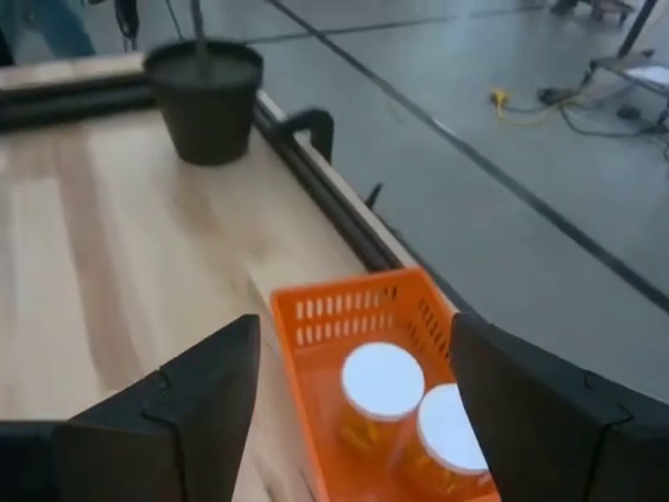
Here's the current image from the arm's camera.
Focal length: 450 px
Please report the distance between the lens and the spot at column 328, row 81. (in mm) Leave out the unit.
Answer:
2565
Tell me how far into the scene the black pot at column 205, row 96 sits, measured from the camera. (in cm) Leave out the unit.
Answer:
41.2
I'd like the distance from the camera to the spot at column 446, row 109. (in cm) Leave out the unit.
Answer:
245.8
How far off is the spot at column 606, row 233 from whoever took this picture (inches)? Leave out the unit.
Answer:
72.4
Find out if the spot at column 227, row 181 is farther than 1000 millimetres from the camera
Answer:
no
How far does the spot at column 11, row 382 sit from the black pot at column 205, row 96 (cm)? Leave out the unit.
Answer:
27.7
